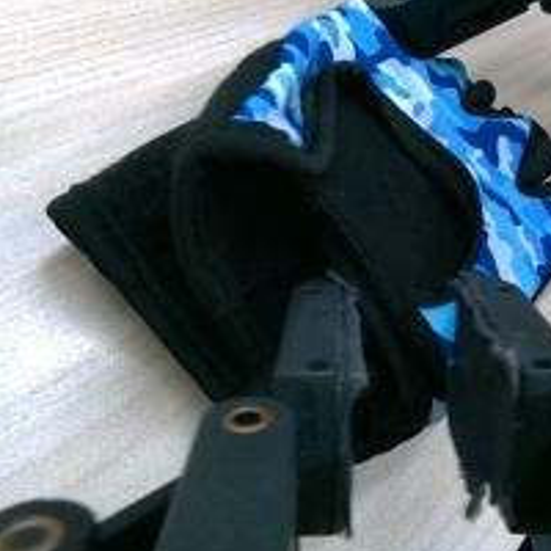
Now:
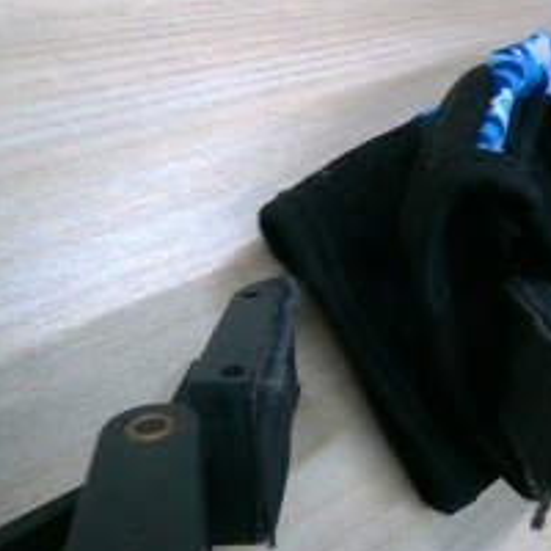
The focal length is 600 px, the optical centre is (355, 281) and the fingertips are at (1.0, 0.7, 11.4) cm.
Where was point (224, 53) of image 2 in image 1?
[31, 63]
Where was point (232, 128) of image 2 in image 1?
[41, 135]
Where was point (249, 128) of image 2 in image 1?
[61, 133]
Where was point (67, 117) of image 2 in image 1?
out of view
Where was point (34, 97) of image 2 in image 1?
out of view
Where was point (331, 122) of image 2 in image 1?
[158, 115]
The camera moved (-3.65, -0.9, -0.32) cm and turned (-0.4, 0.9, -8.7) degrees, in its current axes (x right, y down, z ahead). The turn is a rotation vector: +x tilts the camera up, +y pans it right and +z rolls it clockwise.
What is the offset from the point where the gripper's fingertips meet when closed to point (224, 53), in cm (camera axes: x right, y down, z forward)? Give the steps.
In image 1: (31, 63)
Lens distortion: small
With the camera's turn undone = (31, 63) rotated by (0.4, -0.9, 8.7) degrees = (55, 9)
Parallax in x = 55 - 224 = -169 px
Pixels from centre = 55 - 355 = -300 px
Depth = (focal length * move right - pixels from centre * move ahead) / parallax = (600 * (-3.65) - (-300) * (-0.32)) / (-169) = (-2190 - 96) / (-169) = -2286 / (-169) = 13.5 cm
Right of the camera = (x - centre x) * depth / focal length = (224 - 355) * 13.5 / 600 = -2.9 cm
Down from the camera = (y - centre y) * depth / focal length = (53 - 281) * 13.5 / 600 = -5.1 cm
Offset = (right, down, depth) - fingertips = (-2.9, -5.1, 13.5) - (1.0, 0.7, 11.4) = (-3.9, -5.8, 2.1) cm
Between the fingers? no
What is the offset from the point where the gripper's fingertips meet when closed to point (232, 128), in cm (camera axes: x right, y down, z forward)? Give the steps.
In image 1: (41, 135)
Lens distortion: small
With the camera's turn undone = (41, 135) rotated by (0.4, -0.9, 8.7) degrees = (55, 82)
Parallax in x = 55 - 232 = -177 px
Pixels from centre = 55 - 355 = -300 px
Depth = (focal length * move right - pixels from centre * move ahead) / parallax = (600 * (-3.65) - (-300) * (-0.32)) / (-177) = (-2190 - 96) / (-177) = -2286 / (-177) = 12.9 cm
Right of the camera = (x - centre x) * depth / focal length = (232 - 355) * 12.9 / 600 = -2.6 cm
Down from the camera = (y - centre y) * depth / focal length = (128 - 281) * 12.9 / 600 = -3.3 cm
Offset = (right, down, depth) - fingertips = (-2.6, -3.3, 12.9) - (1.0, 0.7, 11.4) = (-3.6, -4.0, 1.5) cm
Between the fingers? no
